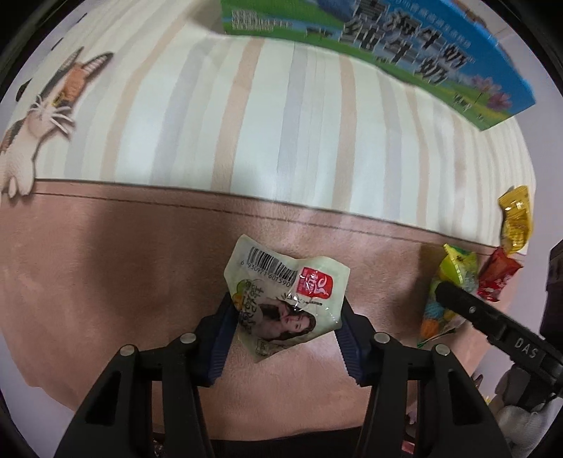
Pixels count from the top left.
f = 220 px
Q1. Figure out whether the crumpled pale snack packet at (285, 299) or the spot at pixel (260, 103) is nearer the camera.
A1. The crumpled pale snack packet at (285, 299), it seems.

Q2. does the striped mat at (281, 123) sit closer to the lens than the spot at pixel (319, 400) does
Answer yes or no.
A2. yes

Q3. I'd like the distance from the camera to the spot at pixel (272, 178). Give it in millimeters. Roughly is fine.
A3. Its depth is about 138 millimeters.

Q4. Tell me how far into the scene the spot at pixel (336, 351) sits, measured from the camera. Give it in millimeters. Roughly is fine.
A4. That's 161 millimeters.

